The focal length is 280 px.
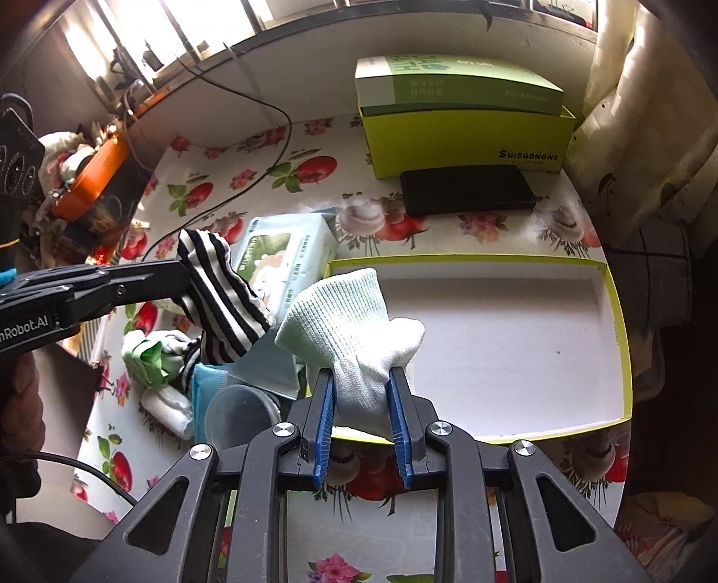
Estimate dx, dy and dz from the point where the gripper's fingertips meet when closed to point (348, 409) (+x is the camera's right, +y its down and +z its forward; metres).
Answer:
(-0.005, 0.007, -0.019)

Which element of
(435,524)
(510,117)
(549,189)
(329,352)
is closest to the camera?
(329,352)

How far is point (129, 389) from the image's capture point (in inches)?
11.70

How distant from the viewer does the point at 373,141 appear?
28.5 centimetres

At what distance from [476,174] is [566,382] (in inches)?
10.22

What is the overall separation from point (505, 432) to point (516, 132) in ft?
1.076

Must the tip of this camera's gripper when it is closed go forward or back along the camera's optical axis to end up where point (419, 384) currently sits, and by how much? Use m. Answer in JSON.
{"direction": "forward", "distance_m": 0.093}

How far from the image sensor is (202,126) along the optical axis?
0.424 m

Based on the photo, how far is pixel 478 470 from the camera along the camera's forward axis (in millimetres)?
58

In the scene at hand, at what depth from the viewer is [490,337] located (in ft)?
0.731

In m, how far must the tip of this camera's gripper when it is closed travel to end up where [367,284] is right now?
0.046

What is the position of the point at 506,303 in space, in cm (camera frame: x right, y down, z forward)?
(13.7, -0.1, 23.1)

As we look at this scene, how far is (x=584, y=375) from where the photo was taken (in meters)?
0.184

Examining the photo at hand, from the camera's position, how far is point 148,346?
0.730 feet

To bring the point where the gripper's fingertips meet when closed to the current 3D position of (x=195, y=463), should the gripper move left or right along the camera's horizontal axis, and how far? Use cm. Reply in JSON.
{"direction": "left", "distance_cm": 4.7}

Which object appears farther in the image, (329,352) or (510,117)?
(510,117)

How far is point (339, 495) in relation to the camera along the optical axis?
199 mm

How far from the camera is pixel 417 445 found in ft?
0.237

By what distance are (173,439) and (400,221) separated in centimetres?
38.0

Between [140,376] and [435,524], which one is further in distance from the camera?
[140,376]

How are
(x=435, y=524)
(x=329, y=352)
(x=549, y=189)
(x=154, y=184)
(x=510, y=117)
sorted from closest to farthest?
(x=329, y=352)
(x=435, y=524)
(x=510, y=117)
(x=549, y=189)
(x=154, y=184)

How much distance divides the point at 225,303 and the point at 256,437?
3.45 inches

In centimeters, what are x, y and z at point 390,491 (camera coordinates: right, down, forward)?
(2.7, 15.7, 19.2)

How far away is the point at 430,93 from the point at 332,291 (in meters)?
0.252

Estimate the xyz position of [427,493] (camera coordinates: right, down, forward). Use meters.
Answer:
(0.057, 0.156, 0.184)

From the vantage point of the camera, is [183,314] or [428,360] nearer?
[428,360]

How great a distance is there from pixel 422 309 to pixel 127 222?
2.326ft
